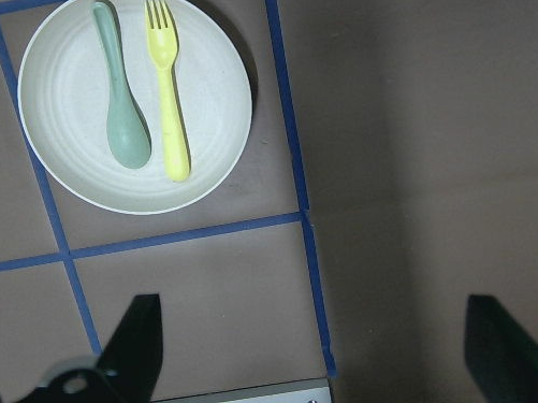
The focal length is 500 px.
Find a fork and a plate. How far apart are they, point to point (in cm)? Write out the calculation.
Fork: at (162, 34), depth ≈ 43.3 cm
Plate: at (63, 74), depth ≈ 44.8 cm
Difference in the image plane ≈ 9.7 cm
Depth difference = 44.8 − 43.3 = 1.5 cm
Distance = √(difference in the image plane² + depth difference²) = √(9.7² + 1.5²) = 9.8 cm
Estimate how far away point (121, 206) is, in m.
0.48
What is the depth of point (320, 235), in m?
0.50
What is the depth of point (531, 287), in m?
0.52
